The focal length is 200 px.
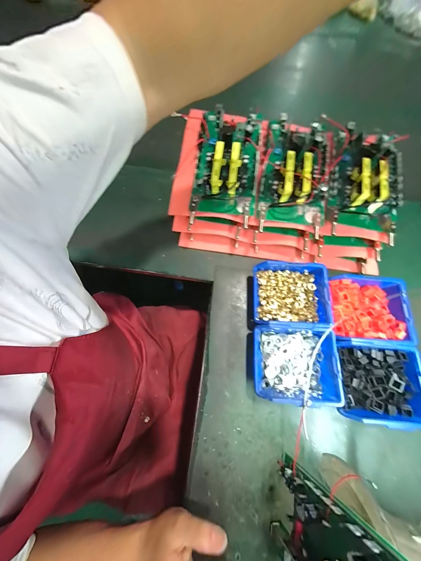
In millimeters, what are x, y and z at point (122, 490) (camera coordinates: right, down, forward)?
(-192, 460, 439)

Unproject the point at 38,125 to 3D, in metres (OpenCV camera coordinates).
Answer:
(-0.131, -0.118, 0.153)

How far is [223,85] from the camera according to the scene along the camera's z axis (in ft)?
0.759

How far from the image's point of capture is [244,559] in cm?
30.1

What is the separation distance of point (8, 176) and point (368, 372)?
0.545 meters

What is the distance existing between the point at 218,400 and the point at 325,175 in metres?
0.483

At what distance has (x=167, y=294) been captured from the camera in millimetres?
1017

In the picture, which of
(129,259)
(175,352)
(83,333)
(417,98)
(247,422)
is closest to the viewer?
(83,333)

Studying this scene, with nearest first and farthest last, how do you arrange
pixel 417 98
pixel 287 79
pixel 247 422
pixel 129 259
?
pixel 247 422 → pixel 129 259 → pixel 287 79 → pixel 417 98

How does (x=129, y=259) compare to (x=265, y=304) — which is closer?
(x=265, y=304)

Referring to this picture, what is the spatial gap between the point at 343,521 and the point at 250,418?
0.159 m

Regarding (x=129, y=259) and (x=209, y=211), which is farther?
(x=129, y=259)

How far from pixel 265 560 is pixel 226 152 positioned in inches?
27.01

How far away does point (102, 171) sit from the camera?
0.213 metres

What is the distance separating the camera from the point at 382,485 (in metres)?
0.329

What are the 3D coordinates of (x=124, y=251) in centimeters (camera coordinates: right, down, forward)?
(-19.6, -6.7, 45.9)

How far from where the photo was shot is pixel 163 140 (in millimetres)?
524

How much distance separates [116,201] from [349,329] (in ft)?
1.941

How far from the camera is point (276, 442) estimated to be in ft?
1.145

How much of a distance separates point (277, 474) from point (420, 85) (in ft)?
6.714

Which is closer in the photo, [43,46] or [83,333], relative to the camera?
[43,46]

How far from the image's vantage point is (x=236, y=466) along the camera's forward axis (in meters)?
0.337

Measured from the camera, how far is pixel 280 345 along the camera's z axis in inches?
14.68
